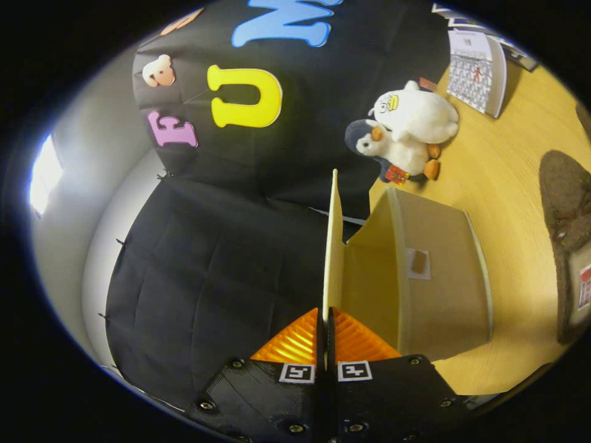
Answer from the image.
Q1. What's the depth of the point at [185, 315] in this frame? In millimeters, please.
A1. 708

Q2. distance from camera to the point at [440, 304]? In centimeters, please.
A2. 15.9

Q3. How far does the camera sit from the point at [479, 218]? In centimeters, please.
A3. 23.0

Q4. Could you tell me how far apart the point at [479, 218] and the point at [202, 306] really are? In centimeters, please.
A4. 98.0

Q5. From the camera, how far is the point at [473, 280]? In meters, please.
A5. 0.179

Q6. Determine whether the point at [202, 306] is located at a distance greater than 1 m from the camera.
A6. no

